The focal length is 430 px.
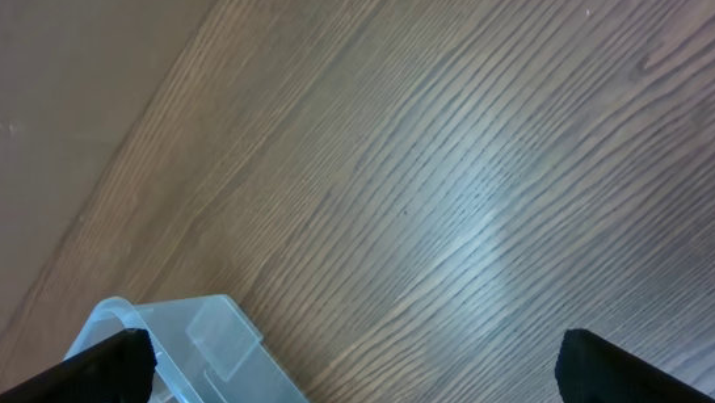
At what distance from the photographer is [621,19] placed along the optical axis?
1.042 ft

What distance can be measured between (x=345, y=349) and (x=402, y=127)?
0.215m

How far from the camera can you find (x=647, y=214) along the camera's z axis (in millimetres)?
311

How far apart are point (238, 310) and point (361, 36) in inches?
12.04

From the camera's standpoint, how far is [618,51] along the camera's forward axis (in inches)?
12.54

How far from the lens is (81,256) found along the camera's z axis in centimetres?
55.7

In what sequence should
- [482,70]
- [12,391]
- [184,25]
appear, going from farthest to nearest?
1. [184,25]
2. [482,70]
3. [12,391]

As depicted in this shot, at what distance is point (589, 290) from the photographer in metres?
0.326

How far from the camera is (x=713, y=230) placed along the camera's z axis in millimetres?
296

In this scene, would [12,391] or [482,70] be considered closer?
[12,391]

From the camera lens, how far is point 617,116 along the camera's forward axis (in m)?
0.319

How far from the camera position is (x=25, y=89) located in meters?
0.405

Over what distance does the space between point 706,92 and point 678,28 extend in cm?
5.0

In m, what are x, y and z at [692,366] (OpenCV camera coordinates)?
(0.234, 0.116, 0.301)

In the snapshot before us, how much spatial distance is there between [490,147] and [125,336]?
12.56 inches

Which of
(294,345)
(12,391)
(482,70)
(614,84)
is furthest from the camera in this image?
(294,345)

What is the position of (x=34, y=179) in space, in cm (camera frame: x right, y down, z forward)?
(-37.5, -2.6, 48.2)

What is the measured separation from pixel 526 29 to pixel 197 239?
1.279ft

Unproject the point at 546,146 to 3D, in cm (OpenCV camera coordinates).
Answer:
(14.9, -4.4, 33.7)

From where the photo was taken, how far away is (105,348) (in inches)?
3.18

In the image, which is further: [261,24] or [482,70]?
[261,24]

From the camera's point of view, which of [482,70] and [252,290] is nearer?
[482,70]

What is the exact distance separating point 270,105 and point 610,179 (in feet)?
1.033
